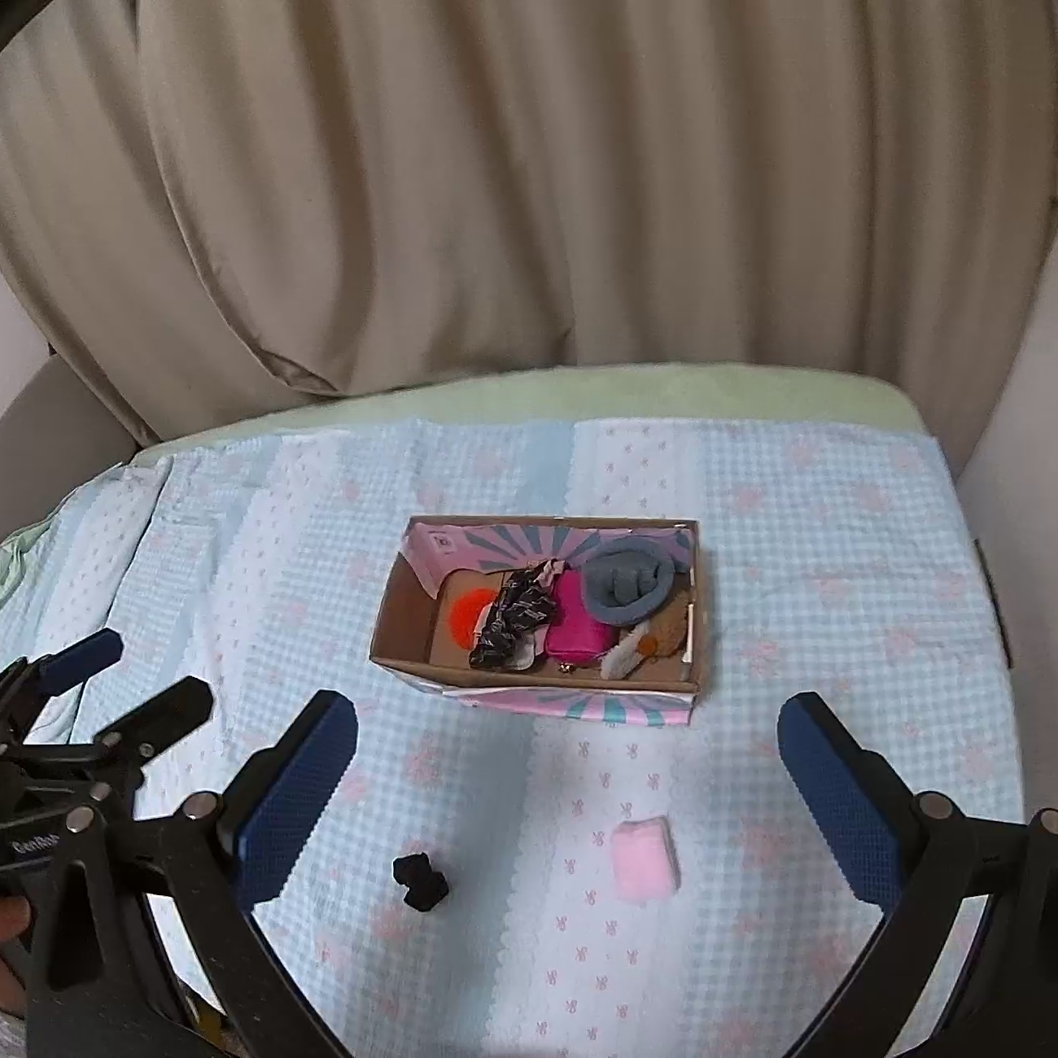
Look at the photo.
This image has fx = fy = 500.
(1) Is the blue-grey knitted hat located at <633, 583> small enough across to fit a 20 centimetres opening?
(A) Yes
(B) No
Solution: A
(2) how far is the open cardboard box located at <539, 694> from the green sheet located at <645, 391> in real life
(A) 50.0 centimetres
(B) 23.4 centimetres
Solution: A
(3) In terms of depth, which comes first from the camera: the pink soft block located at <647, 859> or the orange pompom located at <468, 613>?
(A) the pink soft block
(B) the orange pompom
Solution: A
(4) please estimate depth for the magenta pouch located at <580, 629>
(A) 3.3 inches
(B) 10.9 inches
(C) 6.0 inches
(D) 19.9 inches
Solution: D
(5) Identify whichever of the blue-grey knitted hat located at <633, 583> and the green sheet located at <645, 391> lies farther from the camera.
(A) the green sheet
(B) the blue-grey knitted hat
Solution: A
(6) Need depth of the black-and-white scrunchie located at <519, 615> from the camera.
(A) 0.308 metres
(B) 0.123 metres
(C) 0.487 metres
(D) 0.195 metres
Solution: C
